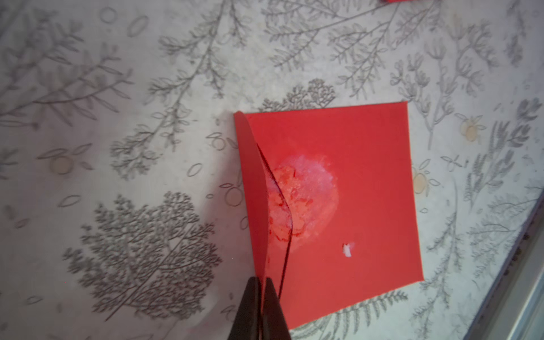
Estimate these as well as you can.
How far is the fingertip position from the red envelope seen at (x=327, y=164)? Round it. about 7cm
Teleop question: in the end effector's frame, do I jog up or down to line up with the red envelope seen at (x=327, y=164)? up
